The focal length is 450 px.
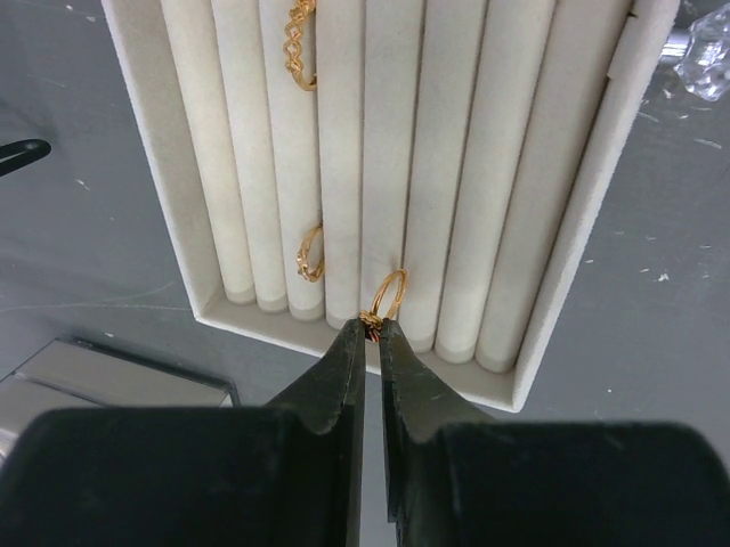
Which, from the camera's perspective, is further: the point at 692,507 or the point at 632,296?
the point at 632,296

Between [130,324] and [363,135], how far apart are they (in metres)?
0.205

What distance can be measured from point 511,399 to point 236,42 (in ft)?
0.462

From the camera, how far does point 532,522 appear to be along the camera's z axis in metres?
0.029

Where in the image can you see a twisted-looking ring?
[294, 38]

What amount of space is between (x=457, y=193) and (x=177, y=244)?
102 millimetres

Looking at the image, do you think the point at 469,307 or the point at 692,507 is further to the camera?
the point at 469,307

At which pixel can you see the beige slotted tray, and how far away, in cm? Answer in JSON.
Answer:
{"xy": [148, 137], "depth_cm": 13.6}

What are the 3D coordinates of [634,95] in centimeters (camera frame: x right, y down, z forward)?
(5.3, -3.6, 8.8)

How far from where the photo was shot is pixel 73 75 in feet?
0.557

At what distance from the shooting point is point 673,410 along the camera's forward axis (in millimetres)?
167

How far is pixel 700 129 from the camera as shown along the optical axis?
11.3cm

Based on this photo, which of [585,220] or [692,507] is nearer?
[692,507]

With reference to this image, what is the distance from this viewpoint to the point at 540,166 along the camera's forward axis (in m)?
0.116

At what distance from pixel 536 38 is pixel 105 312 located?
0.267m

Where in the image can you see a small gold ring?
[388, 294]

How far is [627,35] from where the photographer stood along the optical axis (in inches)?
3.61

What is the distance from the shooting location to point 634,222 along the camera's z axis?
5.19 inches

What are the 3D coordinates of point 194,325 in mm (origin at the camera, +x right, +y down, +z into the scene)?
(-96, 28, 241)

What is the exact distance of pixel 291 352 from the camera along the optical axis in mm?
226
